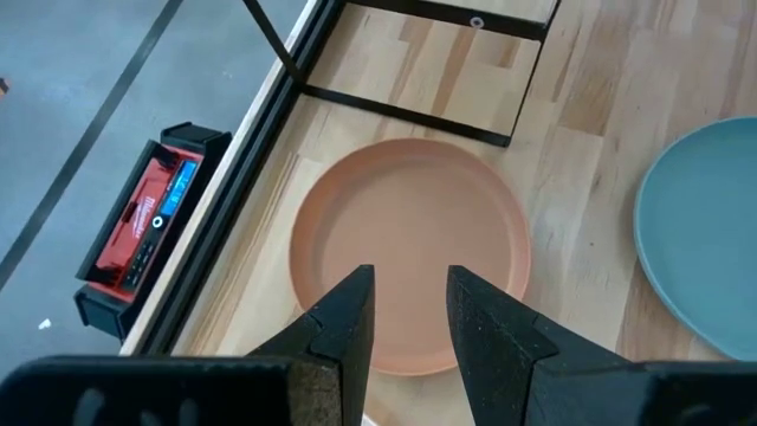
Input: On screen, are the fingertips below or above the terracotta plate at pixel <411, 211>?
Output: below
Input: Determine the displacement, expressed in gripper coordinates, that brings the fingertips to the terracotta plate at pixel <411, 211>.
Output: right 0.014 m, then down 0.051 m, then forward 0.208 m
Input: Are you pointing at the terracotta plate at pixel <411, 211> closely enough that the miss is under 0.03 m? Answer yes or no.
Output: no
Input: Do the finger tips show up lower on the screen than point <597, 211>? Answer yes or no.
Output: yes
